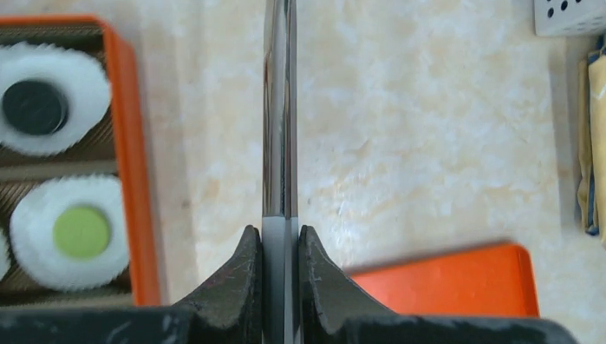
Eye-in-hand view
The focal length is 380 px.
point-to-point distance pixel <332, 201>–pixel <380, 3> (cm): 19.0
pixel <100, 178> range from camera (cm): 30.6
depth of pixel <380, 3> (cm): 35.2
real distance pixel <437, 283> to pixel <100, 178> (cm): 31.9
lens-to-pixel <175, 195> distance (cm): 32.9
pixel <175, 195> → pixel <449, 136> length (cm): 26.2
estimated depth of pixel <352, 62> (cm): 34.9
